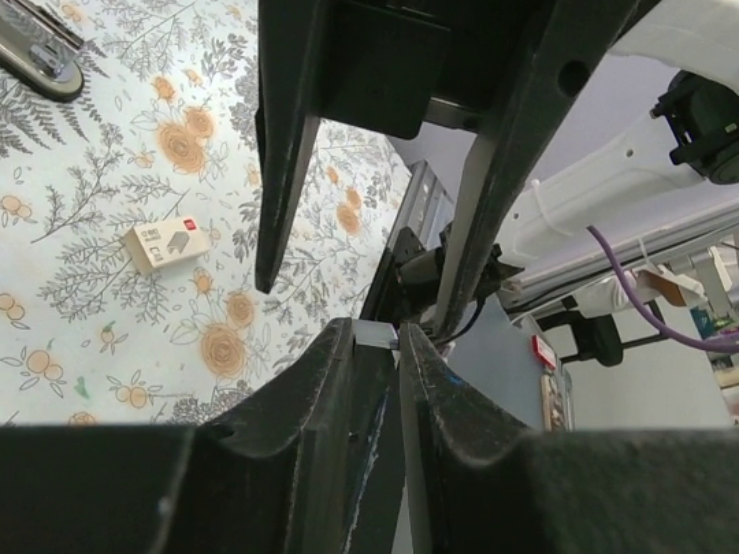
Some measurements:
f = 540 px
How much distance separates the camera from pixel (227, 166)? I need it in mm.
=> 479 millimetres.
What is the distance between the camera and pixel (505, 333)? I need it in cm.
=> 89.3 centimetres.
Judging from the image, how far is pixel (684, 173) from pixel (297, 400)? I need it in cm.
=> 44.6 centimetres.
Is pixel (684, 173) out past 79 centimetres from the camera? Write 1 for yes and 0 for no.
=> 0
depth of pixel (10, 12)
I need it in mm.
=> 334 millimetres.
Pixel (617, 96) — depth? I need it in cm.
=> 71.8 centimetres.
